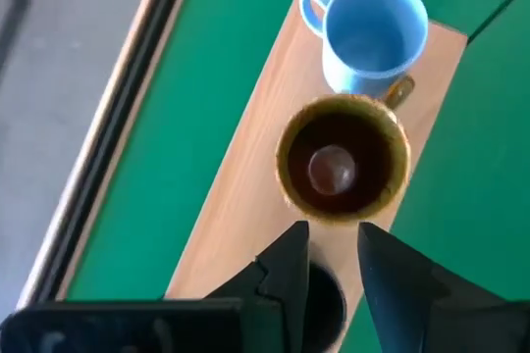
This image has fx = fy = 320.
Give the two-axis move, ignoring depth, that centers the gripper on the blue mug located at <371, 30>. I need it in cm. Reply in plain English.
Lining the jaws up with the blue mug located at <371, 30> requires a translation of 5.7 centimetres to the right and 8.8 centimetres up.
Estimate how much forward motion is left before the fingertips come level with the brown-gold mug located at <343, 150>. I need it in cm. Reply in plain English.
Along the gripper's pointing direction, the brown-gold mug located at <343, 150> lies ahead of the fingertips by 23.3 centimetres.
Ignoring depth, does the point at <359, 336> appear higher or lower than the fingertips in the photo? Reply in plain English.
In the photo, the point at <359, 336> appears lower than the fingertips.
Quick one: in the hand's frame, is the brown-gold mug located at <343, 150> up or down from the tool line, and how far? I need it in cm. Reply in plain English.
The TCP, moving up or down in the gripper's own frame to center on the brown-gold mug located at <343, 150>, needs to go 3.1 centimetres down.
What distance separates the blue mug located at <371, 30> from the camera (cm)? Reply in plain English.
Looking through the camera, the blue mug located at <371, 30> is about 32.3 centimetres away.
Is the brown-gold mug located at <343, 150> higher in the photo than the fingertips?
Yes.
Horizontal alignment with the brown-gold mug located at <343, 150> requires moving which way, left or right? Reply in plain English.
Compared with the jaws, the brown-gold mug located at <343, 150> is off to the right.
